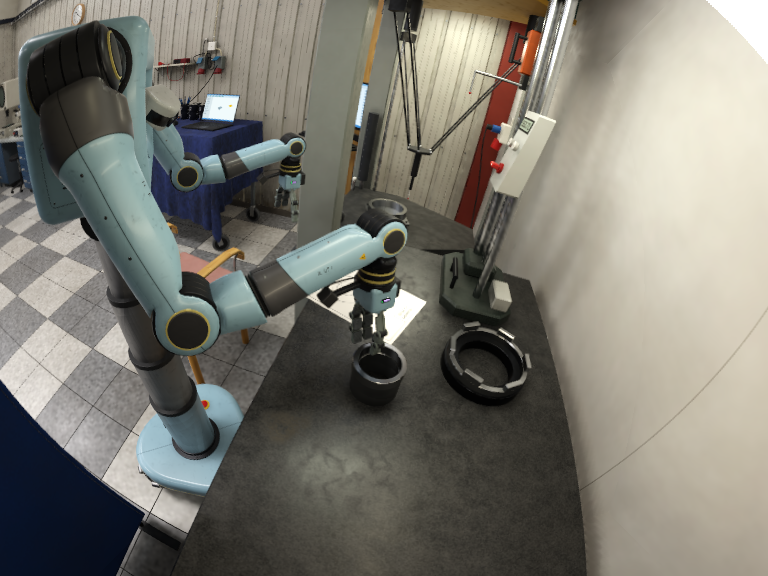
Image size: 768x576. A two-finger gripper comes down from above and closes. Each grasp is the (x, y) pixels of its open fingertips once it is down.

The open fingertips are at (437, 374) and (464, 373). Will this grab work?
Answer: Yes

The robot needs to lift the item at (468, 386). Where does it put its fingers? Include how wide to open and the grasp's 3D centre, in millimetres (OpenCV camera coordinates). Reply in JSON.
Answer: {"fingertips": [[492, 385], [518, 399]], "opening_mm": 68, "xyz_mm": [263, 227, 660]}

